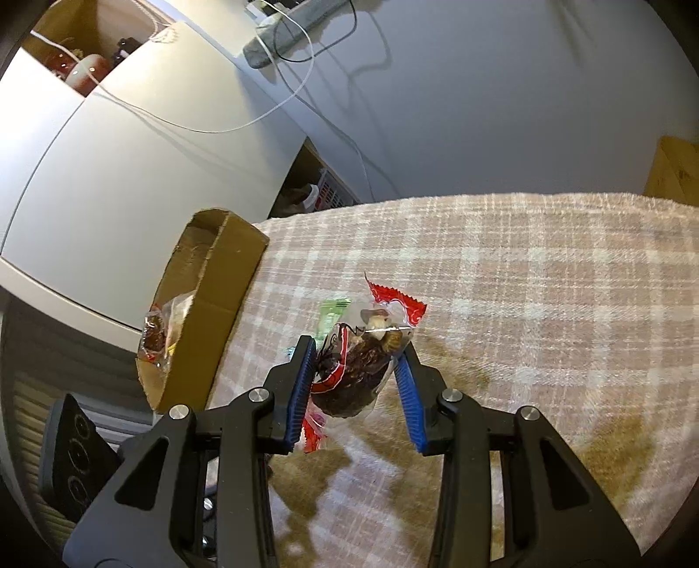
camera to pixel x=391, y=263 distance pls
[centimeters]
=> 20.6 centimeters.
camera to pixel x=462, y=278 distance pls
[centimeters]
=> 16.9 centimeters.
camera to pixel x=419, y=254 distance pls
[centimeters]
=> 19.5 centimeters.
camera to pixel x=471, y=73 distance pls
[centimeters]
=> 37.8 centimeters.
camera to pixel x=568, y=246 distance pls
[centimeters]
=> 13.2 centimeters.
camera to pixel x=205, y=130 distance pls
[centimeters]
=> 44.6 centimeters.
